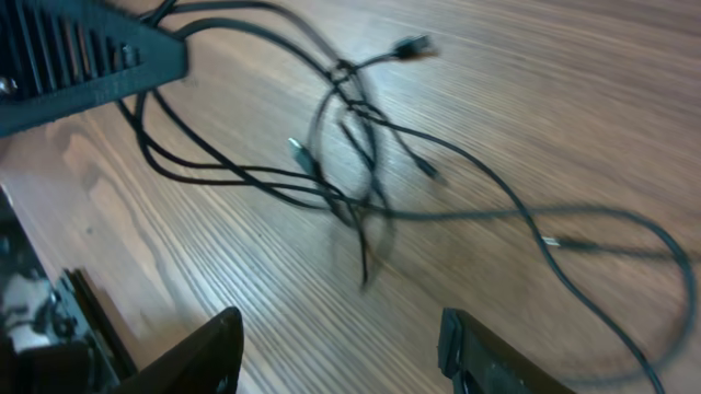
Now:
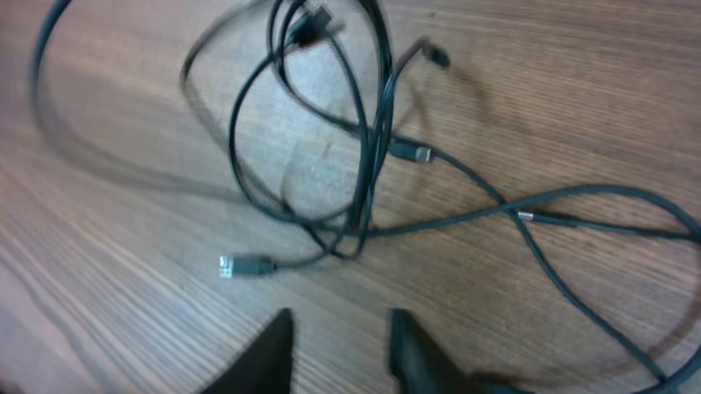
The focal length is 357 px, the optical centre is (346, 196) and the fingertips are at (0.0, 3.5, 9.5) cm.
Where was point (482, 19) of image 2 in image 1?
[560, 68]
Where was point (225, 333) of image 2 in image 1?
[287, 278]
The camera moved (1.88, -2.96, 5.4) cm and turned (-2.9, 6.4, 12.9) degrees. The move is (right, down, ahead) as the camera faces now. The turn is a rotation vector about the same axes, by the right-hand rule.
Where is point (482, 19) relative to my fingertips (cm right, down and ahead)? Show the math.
In image 1: (560, 68)
Lens distortion: small
Without the rotation = (560, 68) rotated by (2.9, -6.4, -12.9) degrees = (479, 16)
Shift in x = 479 - 482 = -3 px, too small to triangulate
Depth ~ 20.6 cm
Right of the camera = (x - centre x) * depth / focal length = (482 - 346) * 20.6 / 357 = 7.8 cm
Down from the camera = (y - centre y) * depth / focal length = (19 - 196) * 20.6 / 357 = -10.2 cm
From the fingertips = (right, down, depth) - fingertips = (7.8, -10.2, 20.6) - (0.0, 3.5, 9.5) = (7.8, -13.7, 11.1) cm
Is that point where the fingertips would close? no
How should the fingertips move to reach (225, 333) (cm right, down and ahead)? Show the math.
In image 1: (287, 278)
Lens distortion: small
Without the rotation = (287, 278) rotated by (2.9, -6.4, -12.9) degrees = (265, 277)
Shift in y = 277 - 333 = -56 px
Pixels from centre = 277 - 196 = 81 px
Depth = (focal length * move down - pixels from centre * move ahead) / shift = (357 * (-2.96) - 81 * 5.4) / (-56) = (-1056.72 - 437.4) / (-56) = -1494.12 / (-56) = 26.7 cm
Right of the camera ~ -9.2 cm
Down from the camera ~ 10.4 cm
From the fingertips = (right, down, depth) - fingertips = (-9.2, 10.4, 26.7) - (0.0, 3.5, 9.5) = (-9.2, 6.9, 17.2) cm
Is that point where the fingertips would close? no
